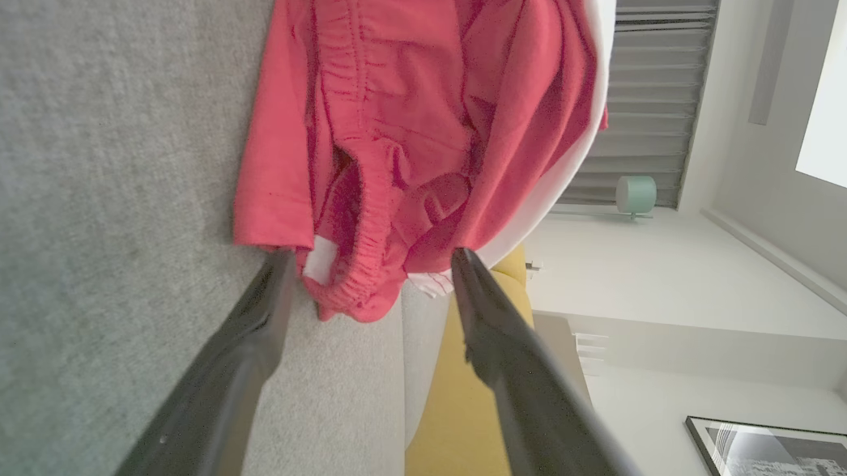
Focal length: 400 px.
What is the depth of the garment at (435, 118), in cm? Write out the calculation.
Physical size ~ 12.1 cm
Endpoints: (254, 105), (601, 130)
Size in the image = sqrt((601 - 254)**2 + (130 - 105)**2) = 348 px
Distance = focal length * physical size / size in the image = 400 * 12.1 / 348 = 13.9 cm
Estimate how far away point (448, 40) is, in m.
0.138
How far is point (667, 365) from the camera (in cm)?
185.5
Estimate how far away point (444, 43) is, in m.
0.138
